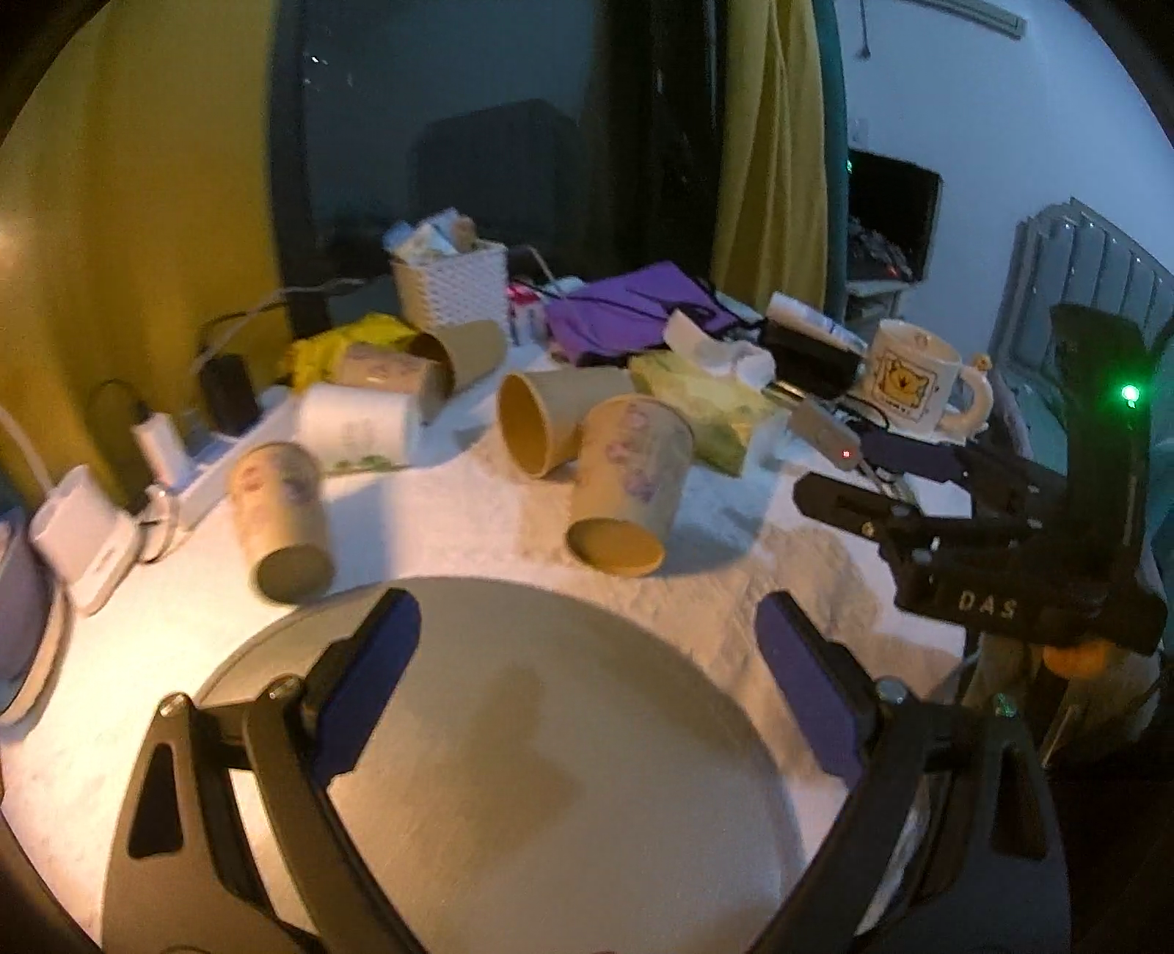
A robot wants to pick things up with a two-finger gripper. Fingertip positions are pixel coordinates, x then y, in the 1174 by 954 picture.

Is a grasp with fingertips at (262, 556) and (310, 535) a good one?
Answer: No

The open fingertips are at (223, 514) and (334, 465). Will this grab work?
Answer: Yes

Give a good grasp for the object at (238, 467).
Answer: [[227, 547], [338, 494]]

